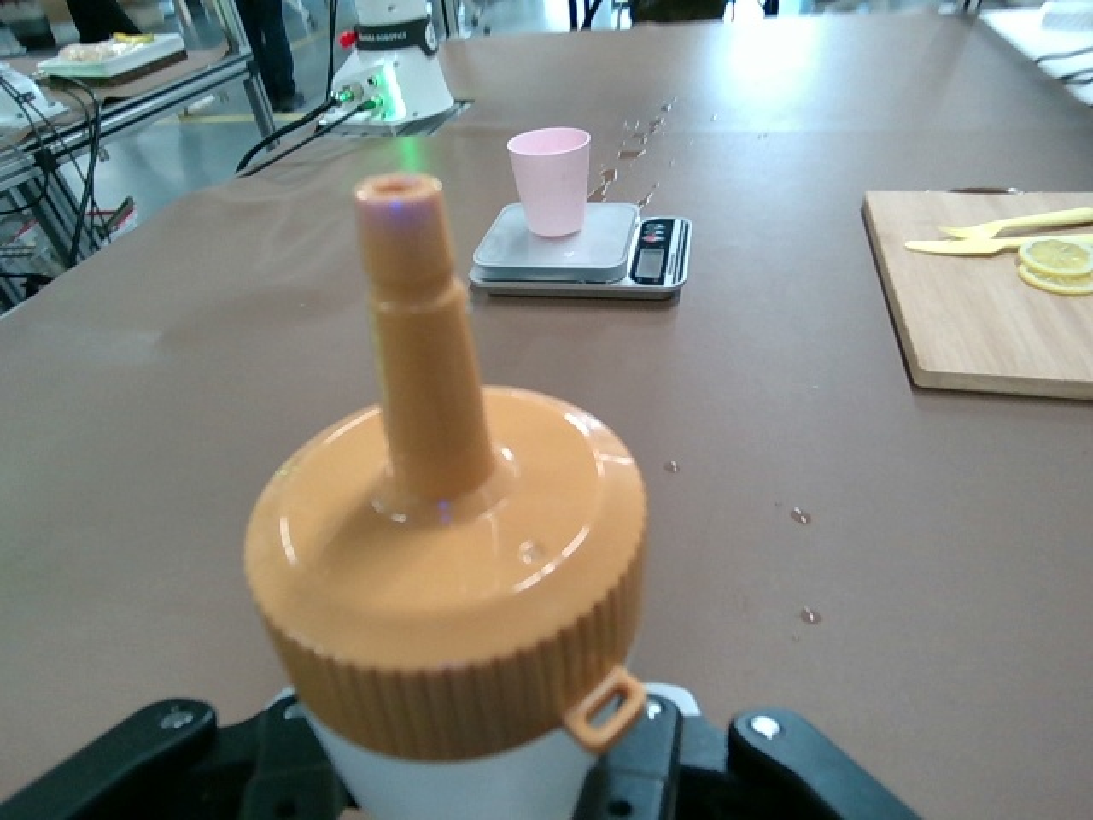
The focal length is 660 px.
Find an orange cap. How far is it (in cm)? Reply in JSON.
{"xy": [450, 583], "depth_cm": 7.6}
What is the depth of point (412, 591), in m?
0.076
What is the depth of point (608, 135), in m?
0.971
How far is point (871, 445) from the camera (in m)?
0.438
